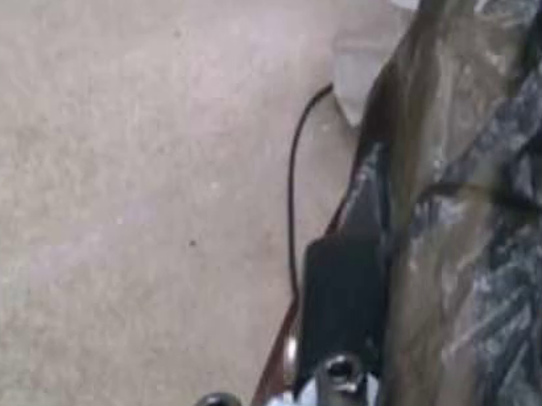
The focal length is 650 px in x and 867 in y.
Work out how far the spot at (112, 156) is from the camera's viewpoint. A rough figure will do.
74 cm
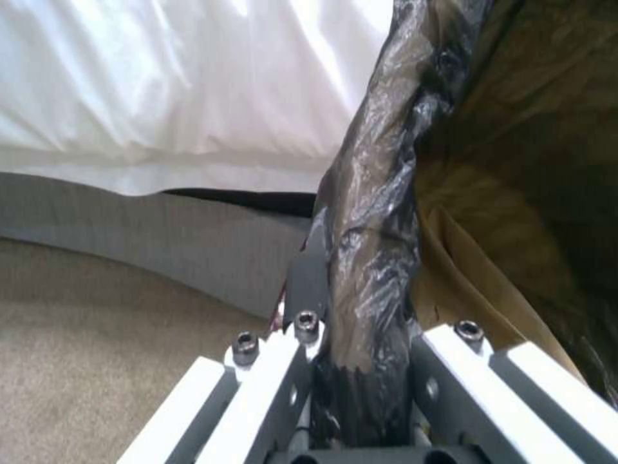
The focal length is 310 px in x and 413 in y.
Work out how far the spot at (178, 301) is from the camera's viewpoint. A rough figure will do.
57 cm
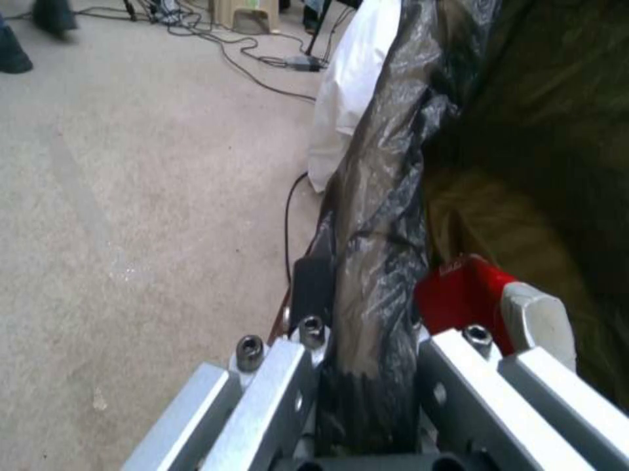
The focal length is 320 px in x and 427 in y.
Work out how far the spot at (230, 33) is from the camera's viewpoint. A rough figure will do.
149 cm
